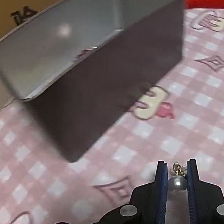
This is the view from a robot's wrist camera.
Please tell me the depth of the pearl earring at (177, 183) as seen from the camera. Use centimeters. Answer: Approx. 11.8 cm
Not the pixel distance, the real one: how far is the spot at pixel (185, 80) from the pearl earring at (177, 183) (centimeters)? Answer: Approx. 9.7 cm
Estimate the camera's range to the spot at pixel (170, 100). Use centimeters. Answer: Approx. 17.1 cm
